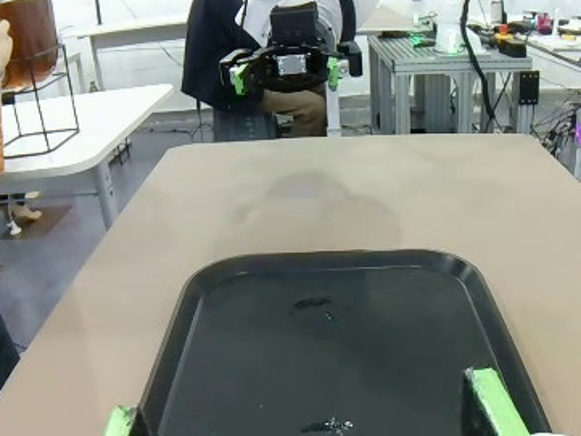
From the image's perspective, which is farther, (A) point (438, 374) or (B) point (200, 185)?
(B) point (200, 185)

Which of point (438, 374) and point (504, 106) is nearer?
point (438, 374)

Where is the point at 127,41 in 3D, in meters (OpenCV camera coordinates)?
(-1.035, -1.133, 3.492)

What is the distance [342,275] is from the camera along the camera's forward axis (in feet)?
1.78

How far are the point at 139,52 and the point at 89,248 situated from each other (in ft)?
5.59

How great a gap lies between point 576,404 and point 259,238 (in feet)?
1.21

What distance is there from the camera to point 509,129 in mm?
2678

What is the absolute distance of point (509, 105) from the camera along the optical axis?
266.7 cm

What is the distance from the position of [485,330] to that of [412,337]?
0.199 feet

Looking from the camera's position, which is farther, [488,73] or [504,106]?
[504,106]

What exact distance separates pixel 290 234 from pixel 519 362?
30.5cm

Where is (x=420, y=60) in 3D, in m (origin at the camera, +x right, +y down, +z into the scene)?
(0.551, -0.674, 2.367)

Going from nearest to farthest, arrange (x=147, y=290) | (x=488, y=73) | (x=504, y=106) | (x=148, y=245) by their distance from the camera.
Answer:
(x=147, y=290), (x=148, y=245), (x=488, y=73), (x=504, y=106)

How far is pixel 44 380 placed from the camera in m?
0.42

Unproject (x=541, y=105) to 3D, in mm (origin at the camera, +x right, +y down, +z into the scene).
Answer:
(1271, -583, 2730)

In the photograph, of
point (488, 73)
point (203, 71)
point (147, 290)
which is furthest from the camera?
point (488, 73)

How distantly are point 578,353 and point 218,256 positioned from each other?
0.36m

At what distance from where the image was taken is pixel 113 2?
3.84 metres

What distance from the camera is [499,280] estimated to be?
51.6 cm

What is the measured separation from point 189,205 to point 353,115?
3087 millimetres

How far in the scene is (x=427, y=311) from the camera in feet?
1.58

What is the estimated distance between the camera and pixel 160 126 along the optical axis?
413.4 centimetres

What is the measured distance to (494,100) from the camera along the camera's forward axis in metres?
2.62
